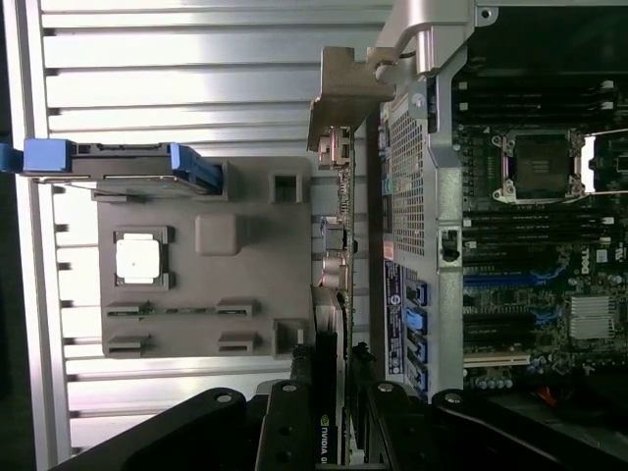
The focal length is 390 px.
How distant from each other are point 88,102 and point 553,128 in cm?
48.0

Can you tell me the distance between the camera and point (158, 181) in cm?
25.7

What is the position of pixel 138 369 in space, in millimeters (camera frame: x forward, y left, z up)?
(409, 186, -138)

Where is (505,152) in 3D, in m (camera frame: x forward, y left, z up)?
(0.388, -0.195, 0.088)

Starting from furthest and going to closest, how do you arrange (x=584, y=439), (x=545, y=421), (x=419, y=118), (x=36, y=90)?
(x=36, y=90)
(x=545, y=421)
(x=584, y=439)
(x=419, y=118)

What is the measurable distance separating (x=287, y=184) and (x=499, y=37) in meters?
0.22

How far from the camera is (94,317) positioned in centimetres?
40.5

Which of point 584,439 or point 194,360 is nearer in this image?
point 584,439

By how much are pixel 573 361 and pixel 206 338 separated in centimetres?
39.0

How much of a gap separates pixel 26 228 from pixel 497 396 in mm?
519

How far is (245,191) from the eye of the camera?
0.40 m

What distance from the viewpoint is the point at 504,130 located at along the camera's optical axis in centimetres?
39.0

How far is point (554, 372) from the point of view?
15.86 inches

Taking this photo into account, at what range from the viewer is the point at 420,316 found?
270mm

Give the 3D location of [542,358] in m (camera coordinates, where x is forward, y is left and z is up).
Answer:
(0.402, -0.241, -0.125)

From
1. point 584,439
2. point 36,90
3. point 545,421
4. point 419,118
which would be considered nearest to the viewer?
point 419,118

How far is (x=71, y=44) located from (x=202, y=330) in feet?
1.06

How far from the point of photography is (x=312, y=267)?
0.41 meters

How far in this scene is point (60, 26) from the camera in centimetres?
39.3

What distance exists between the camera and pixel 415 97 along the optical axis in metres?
0.25

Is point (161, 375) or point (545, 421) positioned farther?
point (161, 375)

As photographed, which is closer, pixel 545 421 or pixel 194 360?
pixel 545 421

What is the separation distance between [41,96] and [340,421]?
1.450 feet
